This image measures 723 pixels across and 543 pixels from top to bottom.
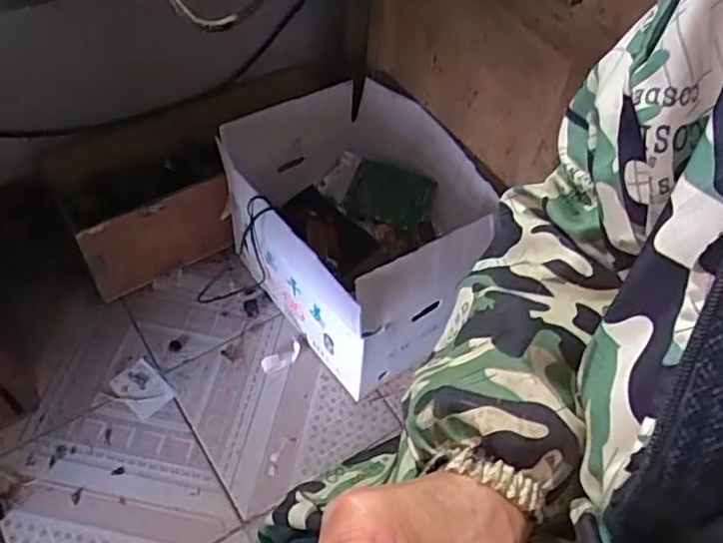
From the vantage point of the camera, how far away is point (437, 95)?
43.42 inches

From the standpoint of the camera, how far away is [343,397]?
3.784ft

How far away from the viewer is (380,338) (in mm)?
1009

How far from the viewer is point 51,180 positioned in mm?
1310

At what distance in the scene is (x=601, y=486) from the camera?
0.937 ft

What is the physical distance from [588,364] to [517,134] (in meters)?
0.671

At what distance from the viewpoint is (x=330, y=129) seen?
1.261 meters

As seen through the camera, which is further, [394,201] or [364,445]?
[394,201]

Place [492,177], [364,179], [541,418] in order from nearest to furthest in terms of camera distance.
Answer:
[541,418]
[492,177]
[364,179]

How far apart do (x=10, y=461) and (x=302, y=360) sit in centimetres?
51.1

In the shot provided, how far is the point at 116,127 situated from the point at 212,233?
0.292 meters

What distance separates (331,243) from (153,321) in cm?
39.3

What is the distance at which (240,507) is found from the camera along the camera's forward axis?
1.027 m

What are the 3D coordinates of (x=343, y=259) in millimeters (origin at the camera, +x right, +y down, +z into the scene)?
(-33, -22, 1143)

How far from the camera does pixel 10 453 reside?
3.471 ft

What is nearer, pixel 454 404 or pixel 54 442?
pixel 454 404

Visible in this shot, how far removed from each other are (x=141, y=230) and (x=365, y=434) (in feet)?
1.861

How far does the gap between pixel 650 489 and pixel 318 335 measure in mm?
904

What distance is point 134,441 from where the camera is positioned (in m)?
1.082

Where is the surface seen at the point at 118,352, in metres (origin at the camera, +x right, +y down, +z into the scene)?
(-0.459, 0.154, 1.199)

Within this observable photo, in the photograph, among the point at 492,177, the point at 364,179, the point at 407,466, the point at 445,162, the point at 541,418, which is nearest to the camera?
the point at 541,418

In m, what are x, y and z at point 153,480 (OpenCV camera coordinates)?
(-0.341, 0.342, 1.039)

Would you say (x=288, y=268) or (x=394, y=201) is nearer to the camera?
(x=288, y=268)
